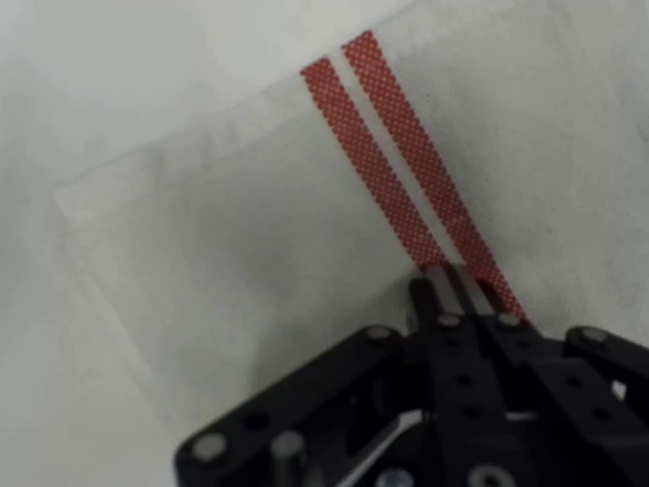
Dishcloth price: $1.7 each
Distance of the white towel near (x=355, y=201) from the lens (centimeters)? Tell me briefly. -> Roughly 16.8 cm.
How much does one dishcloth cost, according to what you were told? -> One dishcloth costs $1.7.
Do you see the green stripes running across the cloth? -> The stripes on the cloth are red, not green.
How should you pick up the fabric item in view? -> Pinch a fold gently, then lift slowly
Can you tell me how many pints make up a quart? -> Two pints
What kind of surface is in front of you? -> A plain, pale surface
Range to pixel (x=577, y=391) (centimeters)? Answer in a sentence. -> The depth is 9.2 cm.
